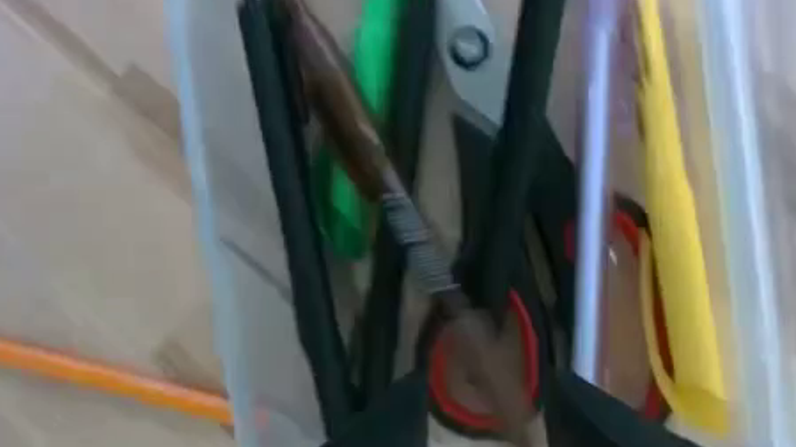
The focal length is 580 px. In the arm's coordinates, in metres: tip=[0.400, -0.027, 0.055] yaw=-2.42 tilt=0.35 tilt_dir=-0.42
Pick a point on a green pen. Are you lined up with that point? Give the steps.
Green pen: pixel (346, 210)
Where the gripper would land: (510, 363)
Gap right in the picture ≈ -0.046 m
Gap up in the picture ≈ 0.043 m
Picture right, in the arm's axes = (cos(yaw), sin(yaw)) = (cos(-2.42), sin(-2.42)) = (-0.751, -0.661)
Picture up, in the arm's axes = (-sin(yaw), cos(yaw)) = (0.661, -0.751)
Move = gap right · picture right + gap up · picture up = -0.046 · (-0.751, -0.661) + 0.043 · (0.661, -0.751) = (0.063, -0.002) m
Target = tip + move = (0.400, -0.027) + (0.063, -0.002) = (0.463, -0.029) m
Distance to move = √(0.063² + (-0.002)²) = 0.063 m
Lined up (within 0.02 m)? 0.063 ≥ 0.02, so no
